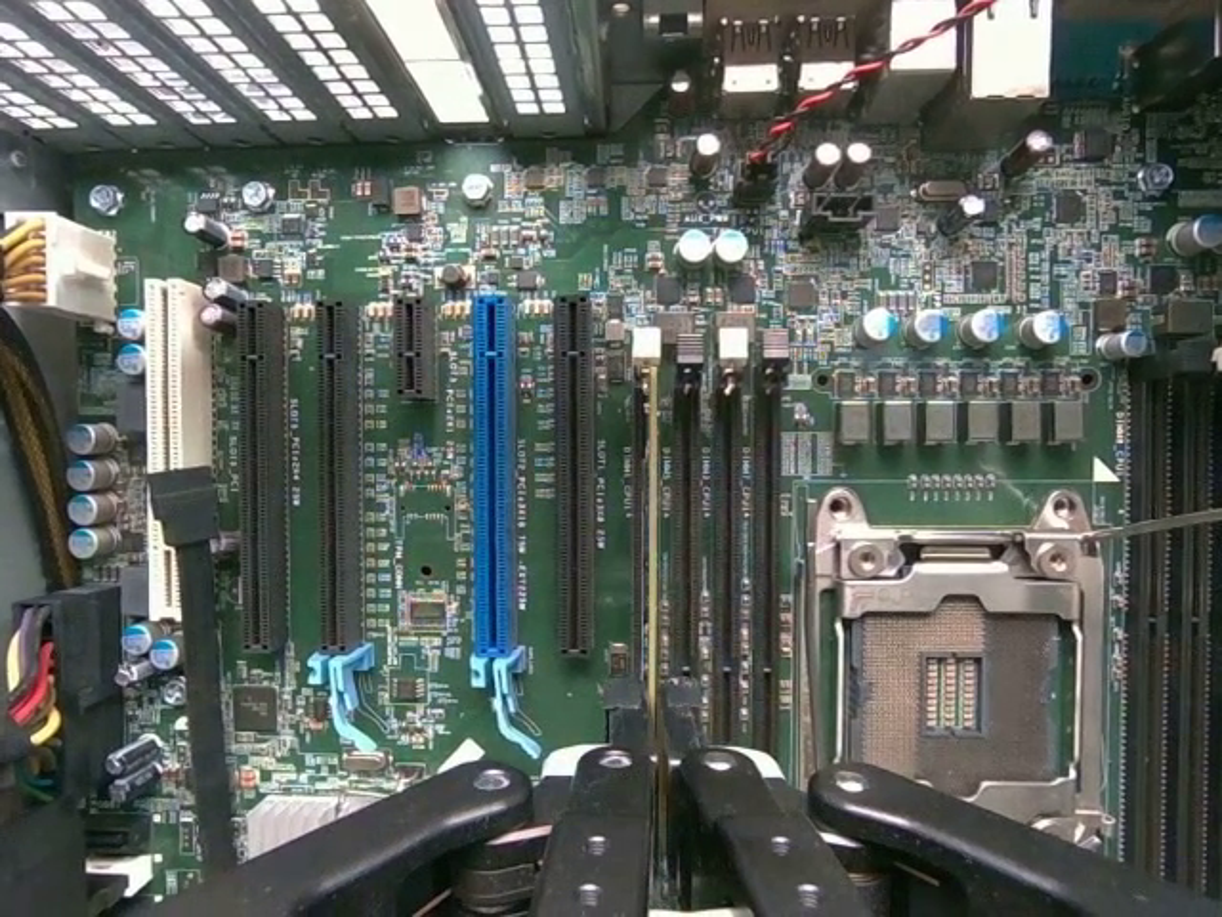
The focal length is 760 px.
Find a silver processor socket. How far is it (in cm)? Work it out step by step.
Location: (955, 660)
Opposite edges: (808, 664), (1102, 666)
Size in pixels = √((1102 - 808)² + (666 - 664)²) = 294 px
Physical size ≈ 7.4 cm
Depth = focal length × physical size / size in pixels = 760 × 7.4 / 294 = 19.1 cm
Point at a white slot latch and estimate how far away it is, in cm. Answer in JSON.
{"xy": [646, 344], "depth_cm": 17.7}
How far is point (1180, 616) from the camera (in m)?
0.189
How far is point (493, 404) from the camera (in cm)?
19.1
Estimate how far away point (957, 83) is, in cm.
16.5
